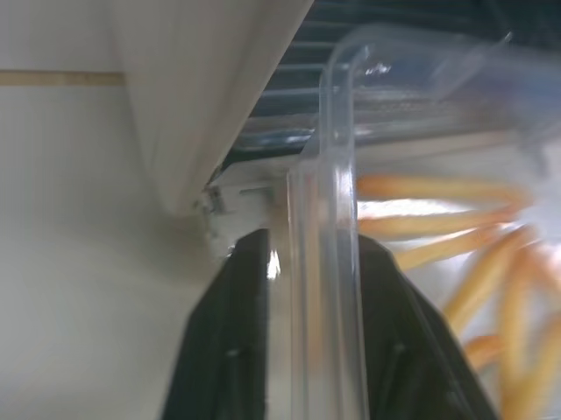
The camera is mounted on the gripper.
Tell me the distance from the viewpoint to the spot at (x=202, y=148). (Unit: centimeters) 9.8
So which is further, the spot at (x=407, y=294) or the spot at (x=202, y=171)? spot at (x=202, y=171)
the depth at the spot at (x=276, y=52)? (Unit: centimeters) 6.6
Range to the spot at (x=364, y=295)? (Unit: centimeters) 7.3
Which is nearer in depth, the spot at (x=195, y=173) or the spot at (x=242, y=260)? spot at (x=242, y=260)
